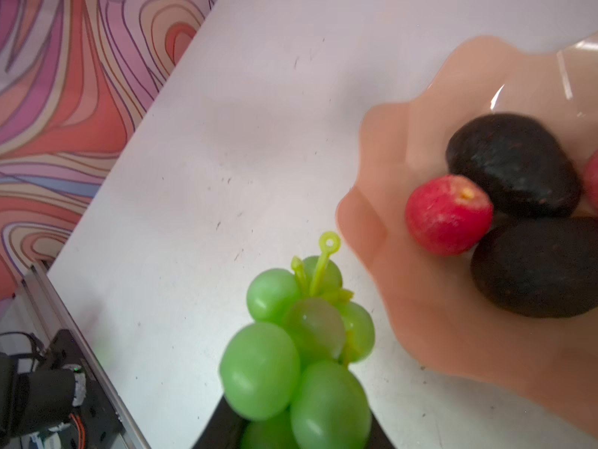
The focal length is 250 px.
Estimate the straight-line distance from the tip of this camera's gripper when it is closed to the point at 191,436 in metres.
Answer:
0.25

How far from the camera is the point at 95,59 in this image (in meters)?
0.46

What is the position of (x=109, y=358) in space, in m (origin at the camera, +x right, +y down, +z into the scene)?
(-0.260, 0.172, 0.334)

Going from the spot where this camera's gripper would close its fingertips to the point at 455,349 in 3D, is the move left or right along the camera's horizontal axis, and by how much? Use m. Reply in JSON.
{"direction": "right", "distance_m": 0.104}

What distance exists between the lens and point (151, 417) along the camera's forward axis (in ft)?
0.93

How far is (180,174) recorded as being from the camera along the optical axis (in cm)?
40.2

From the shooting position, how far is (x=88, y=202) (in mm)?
535

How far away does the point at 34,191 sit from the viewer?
1.500 ft

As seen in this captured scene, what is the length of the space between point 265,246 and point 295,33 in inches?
13.36

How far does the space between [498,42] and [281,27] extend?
1.127 feet

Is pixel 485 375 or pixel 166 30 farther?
pixel 166 30

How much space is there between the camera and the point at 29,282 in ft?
1.54

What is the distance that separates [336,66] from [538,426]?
39.2 cm

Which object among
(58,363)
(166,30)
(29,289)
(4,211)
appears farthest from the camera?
(166,30)

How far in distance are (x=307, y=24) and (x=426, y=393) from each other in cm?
48.1

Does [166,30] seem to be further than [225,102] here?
Yes

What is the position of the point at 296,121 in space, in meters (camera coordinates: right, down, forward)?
(-0.005, -0.134, 0.346)

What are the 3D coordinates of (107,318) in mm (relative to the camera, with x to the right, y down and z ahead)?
(-283, 130, 359)

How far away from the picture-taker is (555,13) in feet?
0.87

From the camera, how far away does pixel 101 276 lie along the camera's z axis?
394 mm

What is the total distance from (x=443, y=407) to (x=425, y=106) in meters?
0.23

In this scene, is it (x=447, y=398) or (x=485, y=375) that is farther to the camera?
(x=447, y=398)

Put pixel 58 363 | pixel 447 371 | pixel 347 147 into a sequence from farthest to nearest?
pixel 58 363, pixel 347 147, pixel 447 371

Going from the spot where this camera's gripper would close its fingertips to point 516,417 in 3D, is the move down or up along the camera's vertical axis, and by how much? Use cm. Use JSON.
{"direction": "down", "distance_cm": 7.5}

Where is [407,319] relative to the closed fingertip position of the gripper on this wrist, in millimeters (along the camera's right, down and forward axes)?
(78, 10, 79)

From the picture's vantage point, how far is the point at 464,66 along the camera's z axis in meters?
0.22

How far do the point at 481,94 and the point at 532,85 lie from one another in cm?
3.2
